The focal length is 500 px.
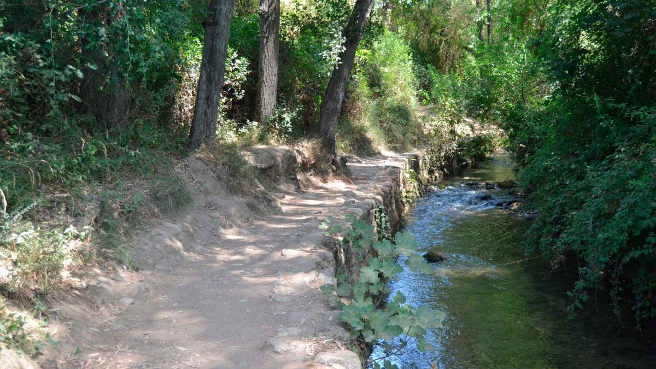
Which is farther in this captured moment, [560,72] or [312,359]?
[560,72]

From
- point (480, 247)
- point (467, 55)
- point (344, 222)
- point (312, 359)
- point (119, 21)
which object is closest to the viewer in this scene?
point (312, 359)

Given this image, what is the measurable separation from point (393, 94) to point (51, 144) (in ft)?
47.5

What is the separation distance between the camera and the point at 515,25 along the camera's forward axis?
1487 cm

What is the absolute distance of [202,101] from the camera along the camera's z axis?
8289mm

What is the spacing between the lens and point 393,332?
375cm

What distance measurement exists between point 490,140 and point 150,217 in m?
15.0

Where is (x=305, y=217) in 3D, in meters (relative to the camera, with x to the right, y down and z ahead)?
(-0.35, 0.53, 7.86)

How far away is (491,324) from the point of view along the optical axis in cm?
652

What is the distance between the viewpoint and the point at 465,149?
1838 cm

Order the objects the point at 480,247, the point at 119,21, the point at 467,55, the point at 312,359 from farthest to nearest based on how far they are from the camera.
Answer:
the point at 467,55 → the point at 480,247 → the point at 119,21 → the point at 312,359

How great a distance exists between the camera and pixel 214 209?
7.26 metres

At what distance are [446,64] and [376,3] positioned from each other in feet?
45.3

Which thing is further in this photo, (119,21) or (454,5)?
(454,5)

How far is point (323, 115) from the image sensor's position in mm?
11047

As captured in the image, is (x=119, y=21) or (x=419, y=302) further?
(x=419, y=302)

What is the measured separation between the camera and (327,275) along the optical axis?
5324mm

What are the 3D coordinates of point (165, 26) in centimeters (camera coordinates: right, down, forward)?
(-220, -215, 673)

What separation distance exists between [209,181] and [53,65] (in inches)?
108

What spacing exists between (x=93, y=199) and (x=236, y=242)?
1.97 metres

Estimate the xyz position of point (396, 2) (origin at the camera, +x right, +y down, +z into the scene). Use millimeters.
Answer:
(1793, -4757, 12938)

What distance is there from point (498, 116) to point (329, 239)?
409 inches

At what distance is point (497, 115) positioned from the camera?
14.9 m
